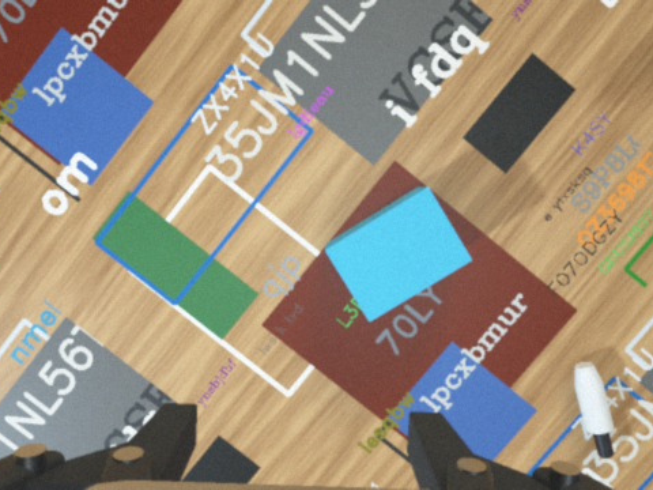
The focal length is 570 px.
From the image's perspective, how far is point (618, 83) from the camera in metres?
0.199

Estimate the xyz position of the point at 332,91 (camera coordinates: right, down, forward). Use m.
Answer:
(0.002, -0.054, 0.201)

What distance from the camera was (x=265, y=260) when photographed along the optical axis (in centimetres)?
20.7

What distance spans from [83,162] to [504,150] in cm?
14.9

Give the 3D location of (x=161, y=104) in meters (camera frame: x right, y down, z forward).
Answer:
(-0.058, -0.050, 0.202)

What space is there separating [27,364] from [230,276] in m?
0.082

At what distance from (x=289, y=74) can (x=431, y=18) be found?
0.053 meters

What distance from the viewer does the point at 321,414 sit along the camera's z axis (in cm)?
21.3

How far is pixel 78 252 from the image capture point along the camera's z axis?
0.208 m

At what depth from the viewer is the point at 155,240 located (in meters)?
0.207

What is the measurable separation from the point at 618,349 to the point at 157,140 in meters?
0.182

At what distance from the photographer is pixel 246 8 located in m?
0.199

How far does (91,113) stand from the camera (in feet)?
0.667

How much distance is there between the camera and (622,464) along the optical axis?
0.697 ft
